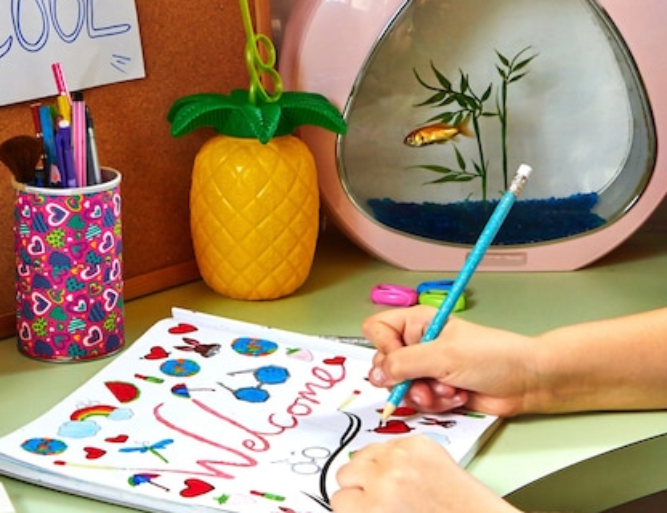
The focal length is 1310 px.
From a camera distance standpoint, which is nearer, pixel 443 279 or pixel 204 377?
pixel 204 377

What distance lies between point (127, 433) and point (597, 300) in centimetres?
42

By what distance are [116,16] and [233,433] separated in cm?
38

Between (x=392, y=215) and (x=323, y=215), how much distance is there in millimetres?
83

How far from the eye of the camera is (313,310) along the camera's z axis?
1005mm

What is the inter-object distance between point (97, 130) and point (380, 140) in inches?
9.7

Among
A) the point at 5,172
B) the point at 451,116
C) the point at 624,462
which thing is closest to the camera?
the point at 624,462

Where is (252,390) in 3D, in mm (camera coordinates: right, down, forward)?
(-50, 83, 819)

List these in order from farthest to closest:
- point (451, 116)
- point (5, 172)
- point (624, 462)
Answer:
point (451, 116), point (5, 172), point (624, 462)

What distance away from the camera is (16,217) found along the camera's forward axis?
2.89ft

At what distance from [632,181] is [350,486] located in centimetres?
52

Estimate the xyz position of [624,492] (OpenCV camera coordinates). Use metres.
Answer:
(0.17, 0.14, 0.78)

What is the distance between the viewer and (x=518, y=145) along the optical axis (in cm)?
113

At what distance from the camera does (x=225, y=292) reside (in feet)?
3.38

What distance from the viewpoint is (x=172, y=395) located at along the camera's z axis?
81cm

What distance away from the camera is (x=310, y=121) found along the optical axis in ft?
3.33

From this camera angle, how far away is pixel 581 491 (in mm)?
755

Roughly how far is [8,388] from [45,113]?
0.18m

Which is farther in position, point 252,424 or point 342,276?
point 342,276

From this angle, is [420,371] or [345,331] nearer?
[420,371]

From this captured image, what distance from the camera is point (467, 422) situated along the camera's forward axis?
78cm

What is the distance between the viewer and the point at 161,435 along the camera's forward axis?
29.7 inches

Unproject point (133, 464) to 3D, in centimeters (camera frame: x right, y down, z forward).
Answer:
(-11, 11, 72)
